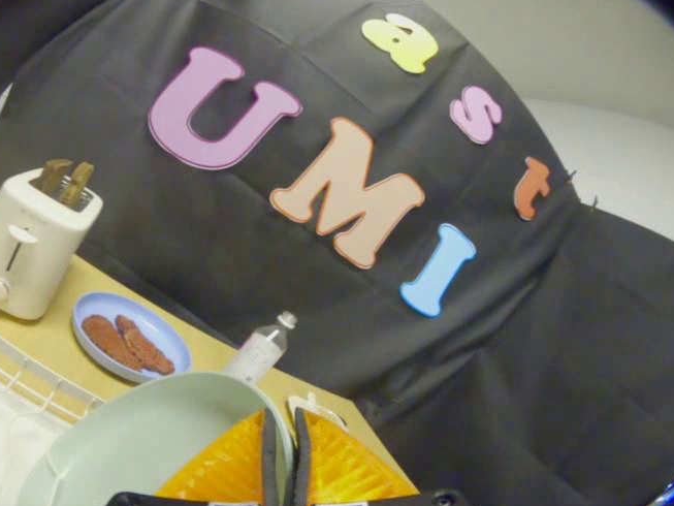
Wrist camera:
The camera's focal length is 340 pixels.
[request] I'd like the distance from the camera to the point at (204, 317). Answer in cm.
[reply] 78.5 cm
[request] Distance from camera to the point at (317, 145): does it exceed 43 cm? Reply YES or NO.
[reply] YES
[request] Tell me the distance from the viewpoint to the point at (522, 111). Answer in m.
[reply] 1.114 m
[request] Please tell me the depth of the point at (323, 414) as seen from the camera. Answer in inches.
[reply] 25.7 in
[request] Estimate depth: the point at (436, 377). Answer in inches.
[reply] 42.5 in
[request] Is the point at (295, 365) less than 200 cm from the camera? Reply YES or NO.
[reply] YES
